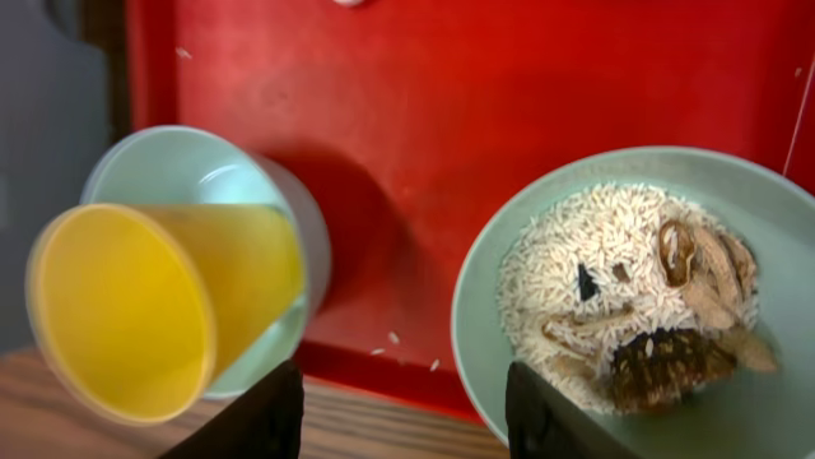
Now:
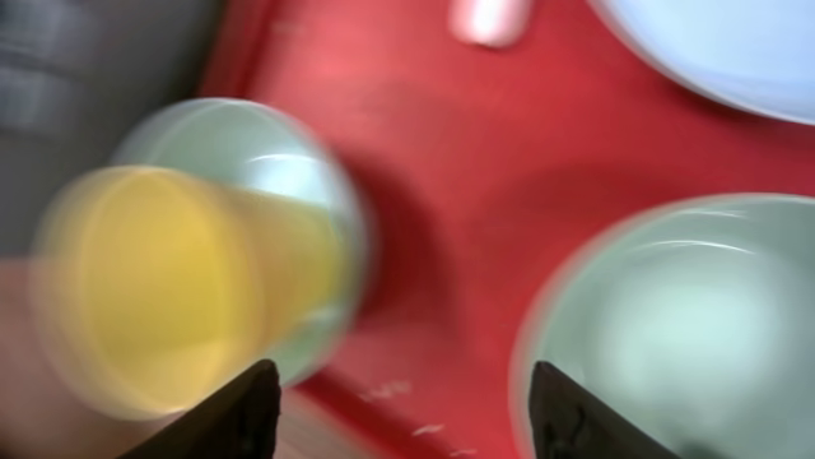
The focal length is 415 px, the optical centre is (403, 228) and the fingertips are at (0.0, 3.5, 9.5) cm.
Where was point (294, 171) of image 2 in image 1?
[241, 178]
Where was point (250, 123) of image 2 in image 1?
[184, 144]
